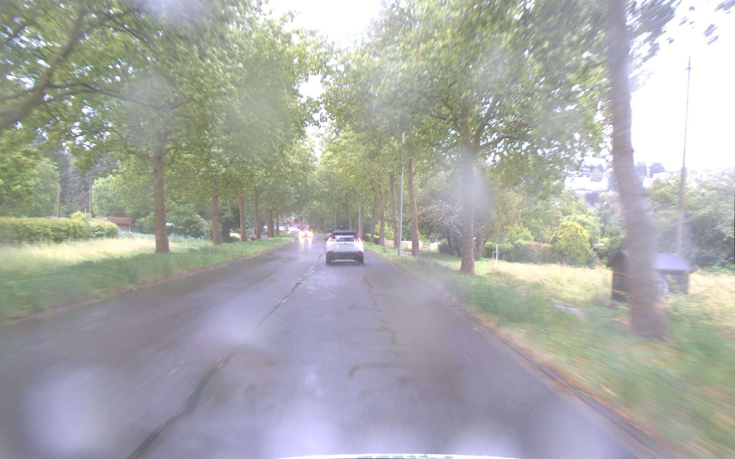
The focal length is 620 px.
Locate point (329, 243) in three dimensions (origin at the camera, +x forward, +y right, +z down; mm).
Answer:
(28311, -2026, 759)

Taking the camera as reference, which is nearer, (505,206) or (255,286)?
(255,286)

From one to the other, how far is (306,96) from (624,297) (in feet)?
50.6

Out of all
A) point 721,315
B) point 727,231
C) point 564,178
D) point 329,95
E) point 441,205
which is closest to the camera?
point 721,315

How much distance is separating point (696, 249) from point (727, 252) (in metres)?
2.08

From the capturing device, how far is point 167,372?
21.7 ft

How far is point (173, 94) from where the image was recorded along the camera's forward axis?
19.5 metres

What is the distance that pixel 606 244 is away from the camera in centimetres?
5880

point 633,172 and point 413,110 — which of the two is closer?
point 633,172

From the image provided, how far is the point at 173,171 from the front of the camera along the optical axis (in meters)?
35.1

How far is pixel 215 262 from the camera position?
2532 centimetres

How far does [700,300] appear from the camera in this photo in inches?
824

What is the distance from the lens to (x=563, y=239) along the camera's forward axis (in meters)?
56.6

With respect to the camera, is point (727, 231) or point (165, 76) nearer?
point (165, 76)

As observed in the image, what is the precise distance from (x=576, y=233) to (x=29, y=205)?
4717 centimetres

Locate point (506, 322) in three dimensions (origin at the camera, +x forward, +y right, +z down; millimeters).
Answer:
(10008, 2156, 1495)

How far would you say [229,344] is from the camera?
8.41m

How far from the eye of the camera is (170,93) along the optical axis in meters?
21.1

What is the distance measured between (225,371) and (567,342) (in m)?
4.30

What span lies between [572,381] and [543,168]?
16617 millimetres

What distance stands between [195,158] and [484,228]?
3166cm

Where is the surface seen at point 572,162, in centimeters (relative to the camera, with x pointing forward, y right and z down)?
(2568, 829, -252)

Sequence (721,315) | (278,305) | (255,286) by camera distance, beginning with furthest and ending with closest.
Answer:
1. (721,315)
2. (255,286)
3. (278,305)
